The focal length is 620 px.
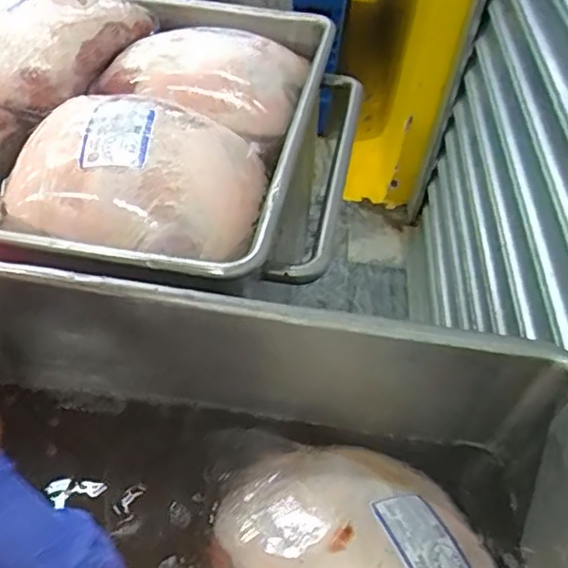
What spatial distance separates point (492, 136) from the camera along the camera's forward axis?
1.167m

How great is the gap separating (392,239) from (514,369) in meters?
1.109

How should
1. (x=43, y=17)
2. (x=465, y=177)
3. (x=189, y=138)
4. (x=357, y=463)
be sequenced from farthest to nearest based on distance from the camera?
(x=465, y=177) > (x=43, y=17) > (x=189, y=138) > (x=357, y=463)

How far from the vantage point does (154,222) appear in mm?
706

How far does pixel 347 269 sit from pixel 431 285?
301 mm

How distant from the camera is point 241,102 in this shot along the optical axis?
0.909 meters

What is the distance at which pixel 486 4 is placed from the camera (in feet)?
4.434

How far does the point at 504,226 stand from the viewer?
3.247 ft

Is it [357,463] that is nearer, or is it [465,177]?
[357,463]

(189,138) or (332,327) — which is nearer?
(332,327)

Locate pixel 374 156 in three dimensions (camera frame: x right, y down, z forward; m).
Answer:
(0.278, -0.390, 1.895)

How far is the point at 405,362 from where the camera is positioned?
0.640 meters

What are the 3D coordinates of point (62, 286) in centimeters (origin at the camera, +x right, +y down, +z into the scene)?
(-22.2, 0.2, 61.8)

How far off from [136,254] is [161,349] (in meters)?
0.113

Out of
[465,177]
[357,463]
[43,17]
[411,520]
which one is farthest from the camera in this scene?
[465,177]

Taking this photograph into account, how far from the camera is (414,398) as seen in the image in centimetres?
68.1

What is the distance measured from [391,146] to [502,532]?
1334 millimetres

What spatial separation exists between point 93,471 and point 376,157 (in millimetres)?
1320

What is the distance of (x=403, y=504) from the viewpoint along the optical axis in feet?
2.046

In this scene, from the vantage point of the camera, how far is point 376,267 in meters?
1.627

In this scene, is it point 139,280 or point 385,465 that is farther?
point 385,465

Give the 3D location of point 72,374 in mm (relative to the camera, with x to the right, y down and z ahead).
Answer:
(-250, 107, 725)

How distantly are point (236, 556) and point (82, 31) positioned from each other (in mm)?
785
